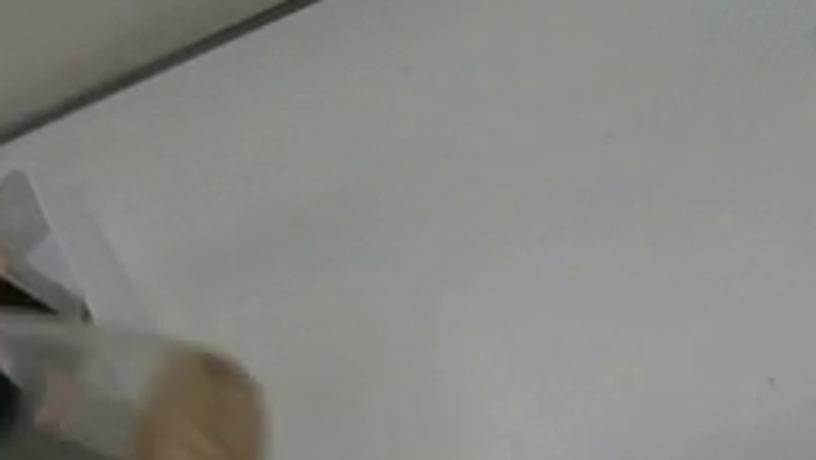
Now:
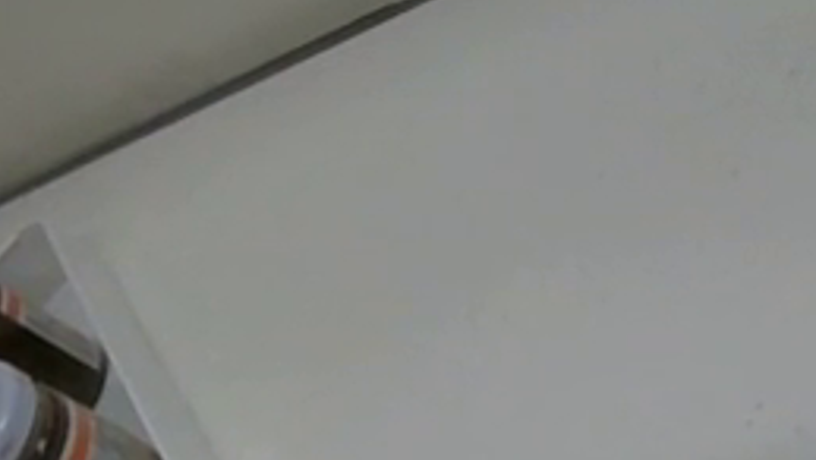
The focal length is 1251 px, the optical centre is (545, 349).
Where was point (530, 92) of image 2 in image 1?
[537, 48]
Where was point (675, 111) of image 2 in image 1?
[690, 71]
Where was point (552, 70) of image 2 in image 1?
[561, 25]
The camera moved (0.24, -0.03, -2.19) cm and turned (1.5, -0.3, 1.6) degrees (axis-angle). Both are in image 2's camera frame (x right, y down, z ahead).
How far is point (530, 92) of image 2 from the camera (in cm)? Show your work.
In image 1: (537, 48)
Lens distortion: small
With the camera's turn undone = (537, 48) rotated by (-1.5, 0.3, -1.6) degrees = (536, 83)
Shift in y = 83 - 92 = -9 px, too small to triangulate
Estimated depth ~ 55.7 cm
